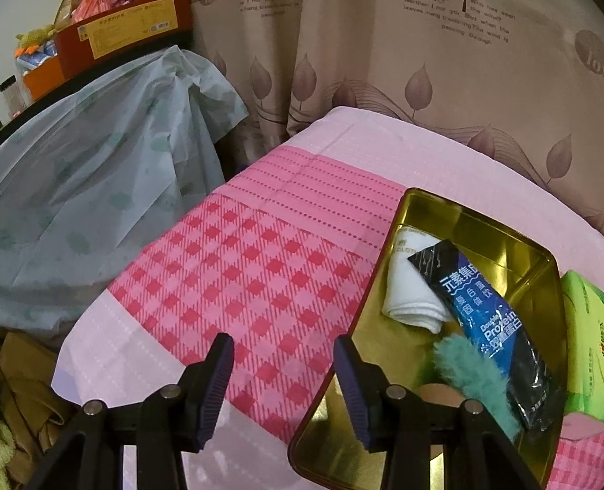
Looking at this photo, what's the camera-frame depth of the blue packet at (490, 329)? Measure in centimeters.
The depth is 14.0 cm.

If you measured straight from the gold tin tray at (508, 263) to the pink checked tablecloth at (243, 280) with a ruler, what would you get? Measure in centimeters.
Best guess: 26.3 cm.

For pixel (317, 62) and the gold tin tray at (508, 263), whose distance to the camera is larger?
My answer is pixel (317, 62).

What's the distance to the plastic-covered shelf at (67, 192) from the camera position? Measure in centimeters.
It's roughly 42.5 cm from the lens.

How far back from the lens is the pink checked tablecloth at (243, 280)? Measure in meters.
Maybe 0.221 m.

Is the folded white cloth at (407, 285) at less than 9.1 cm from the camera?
no

